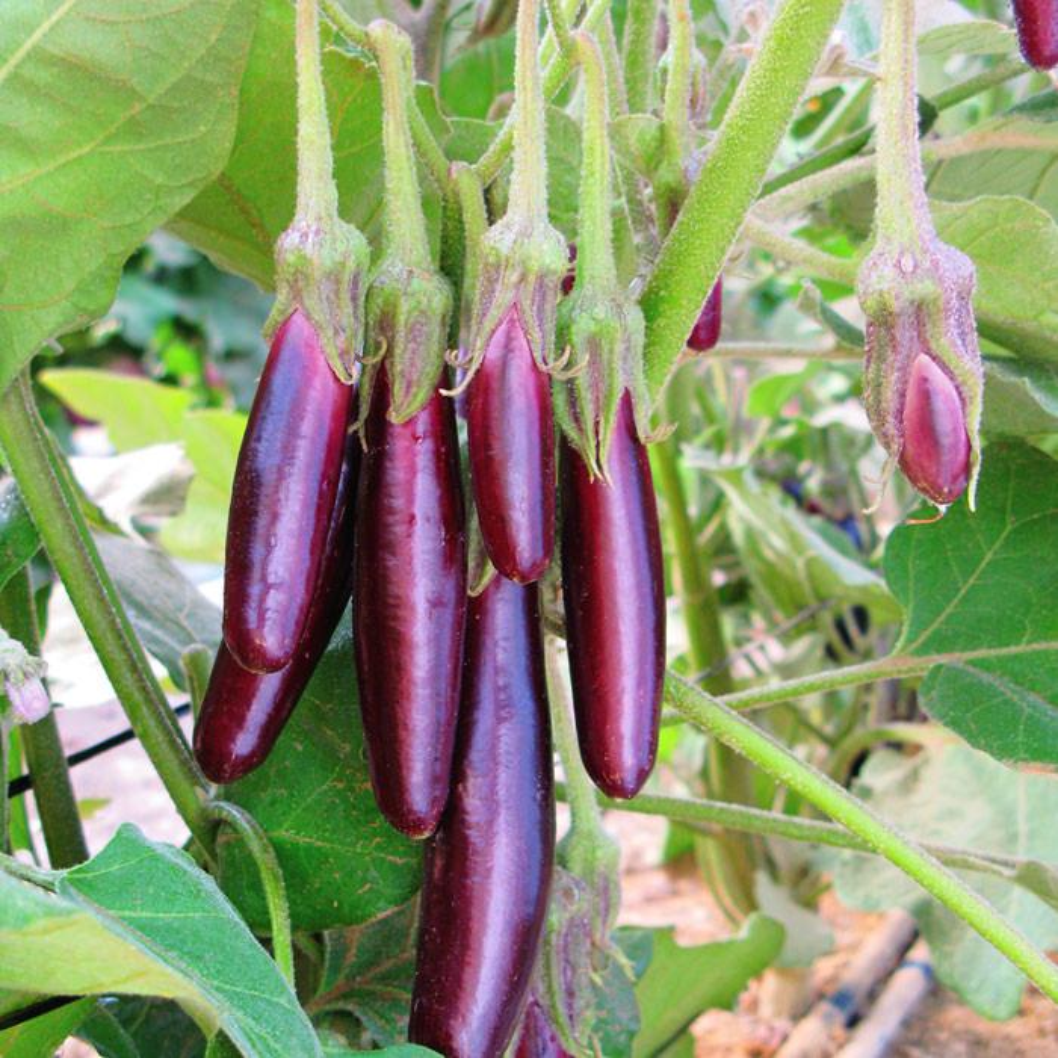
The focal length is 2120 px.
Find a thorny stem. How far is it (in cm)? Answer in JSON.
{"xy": [594, 176], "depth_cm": 50.9}
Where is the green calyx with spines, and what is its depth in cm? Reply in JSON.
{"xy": [597, 296], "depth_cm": 50.2}
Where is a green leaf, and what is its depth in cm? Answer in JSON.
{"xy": [321, 815], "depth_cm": 57.3}
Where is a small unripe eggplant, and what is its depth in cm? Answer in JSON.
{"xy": [408, 606], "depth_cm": 49.1}
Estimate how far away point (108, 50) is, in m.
0.52
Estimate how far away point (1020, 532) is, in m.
0.69
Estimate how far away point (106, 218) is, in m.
0.55
